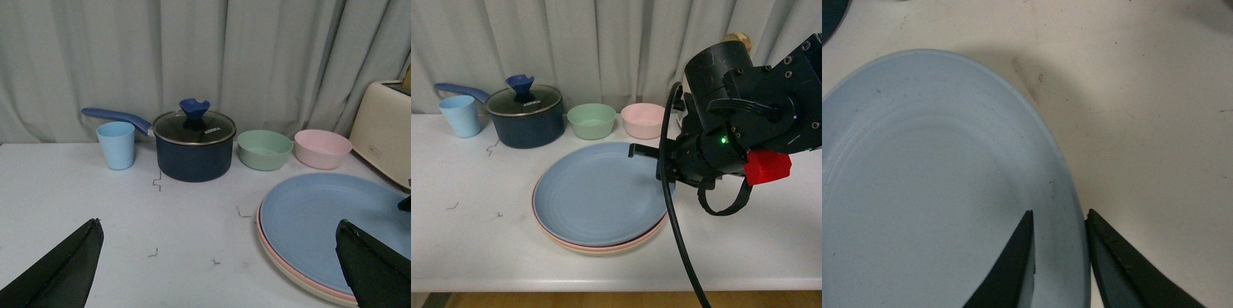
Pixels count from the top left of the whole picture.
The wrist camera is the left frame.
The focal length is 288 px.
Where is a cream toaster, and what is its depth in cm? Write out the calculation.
Pixel: (389, 132)
Endpoints: (383, 80), (383, 174)
Size in the image = 174 - 80 = 94 px
Physical size ~ 20.0 cm
Distance = focal length * physical size / size in the image = 288 * 20.0 / 94 = 61.3 cm
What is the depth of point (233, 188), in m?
0.553
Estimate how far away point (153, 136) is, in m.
0.599
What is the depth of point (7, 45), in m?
0.556
